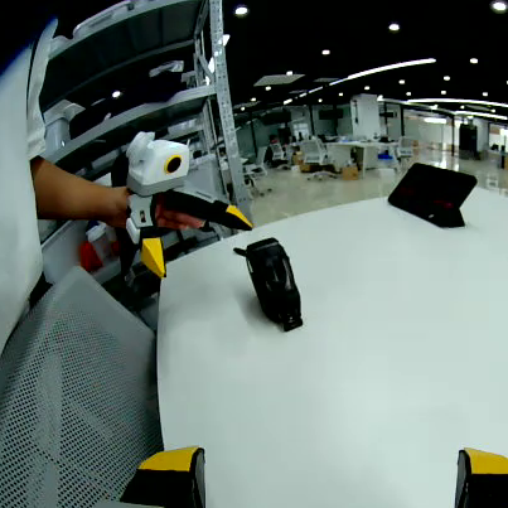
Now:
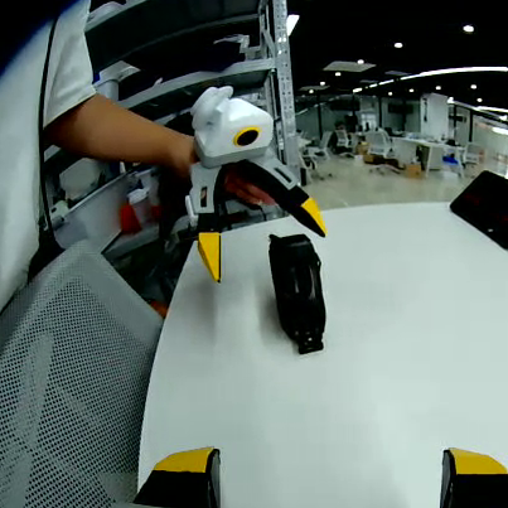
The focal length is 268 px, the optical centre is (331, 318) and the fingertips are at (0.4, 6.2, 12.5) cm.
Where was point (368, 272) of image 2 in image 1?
[326, 265]
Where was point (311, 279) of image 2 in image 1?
[285, 269]
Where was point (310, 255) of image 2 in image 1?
[281, 251]
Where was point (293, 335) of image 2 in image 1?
[276, 319]
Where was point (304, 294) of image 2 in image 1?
[281, 282]
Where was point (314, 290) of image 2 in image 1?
[289, 279]
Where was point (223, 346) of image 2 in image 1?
[218, 341]
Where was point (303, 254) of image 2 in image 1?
[274, 251]
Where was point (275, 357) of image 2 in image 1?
[265, 339]
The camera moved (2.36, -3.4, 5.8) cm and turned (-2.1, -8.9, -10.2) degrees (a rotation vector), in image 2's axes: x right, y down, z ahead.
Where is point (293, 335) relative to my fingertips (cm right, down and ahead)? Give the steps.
In image 1: (276, 319)
Lens distortion: small
With the camera's turn undone = (276, 319) rotated by (2.1, 8.9, 10.2) degrees = (320, 303)
Shift in y = 303 - 335 = -32 px
Pixels from centre = 303 - 318 = -15 px
Depth = (focal length * move down - pixels from centre * move ahead) / shift = (268 * (-3.4) - (-15) * 5.8) / (-32) = (-911.2 - (-87)) / (-32) = -824.2 / (-32) = 25.8 cm
Right of the camera = (x - centre x) * depth / focal length = (293 - 331) * 25.8 / 268 = -3.7 cm
Down from the camera = (y - centre y) * depth / focal length = (335 - 318) * 25.8 / 268 = 1.6 cm
From the fingertips = (right, down, depth) - fingertips = (-3.7, 1.6, 25.8) - (0.4, 6.2, 12.5) = (-4.1, -4.6, 13.3) cm
Between the fingers? no
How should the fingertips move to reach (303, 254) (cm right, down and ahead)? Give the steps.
In image 1: (274, 251)
Lens distortion: small
With the camera's turn undone = (274, 251) rotated by (2.1, 8.9, 10.2) degrees = (329, 236)
Shift in x = 329 - 303 = 26 px
Pixels from centre = 329 - 331 = -2 px
Depth = (focal length * move right - pixels from centre * move ahead) / shift = (268 * 2.36 - (-2) * 5.8) / 26 = (632.48 - (-11.6)) / 26 = 644.08 / 26 = 24.8 cm
Right of the camera ≈ -2.7 cm
Down from the camera ≈ -6.2 cm
From the fingertips = (right, down, depth) - fingertips = (-2.7, -6.2, 24.8) - (0.4, 6.2, 12.5) = (-3.1, -12.4, 12.3) cm
Between the fingers? no
